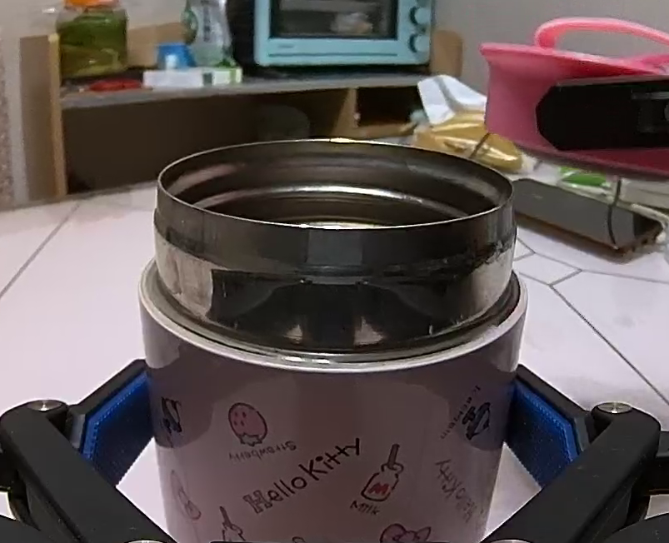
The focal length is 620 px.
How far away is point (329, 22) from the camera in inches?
47.63

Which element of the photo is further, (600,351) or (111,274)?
(111,274)

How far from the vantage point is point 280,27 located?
1.130m

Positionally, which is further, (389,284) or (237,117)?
(237,117)

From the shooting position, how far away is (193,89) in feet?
3.219

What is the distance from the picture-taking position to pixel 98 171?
1.177 metres

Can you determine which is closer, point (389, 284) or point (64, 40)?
point (389, 284)

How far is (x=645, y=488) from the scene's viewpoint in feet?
0.287

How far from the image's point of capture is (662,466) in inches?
3.41

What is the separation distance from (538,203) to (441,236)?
1.480 ft

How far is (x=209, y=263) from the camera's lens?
0.100m

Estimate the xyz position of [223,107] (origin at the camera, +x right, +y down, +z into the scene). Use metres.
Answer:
(-0.236, -0.349, 1.286)

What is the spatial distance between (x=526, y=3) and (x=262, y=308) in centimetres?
121.6

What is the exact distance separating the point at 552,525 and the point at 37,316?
327mm

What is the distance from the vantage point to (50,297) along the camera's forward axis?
1.162 ft

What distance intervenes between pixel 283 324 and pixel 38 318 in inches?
11.07

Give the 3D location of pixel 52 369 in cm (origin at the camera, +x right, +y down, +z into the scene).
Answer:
(-13.7, 4.9, 28.1)
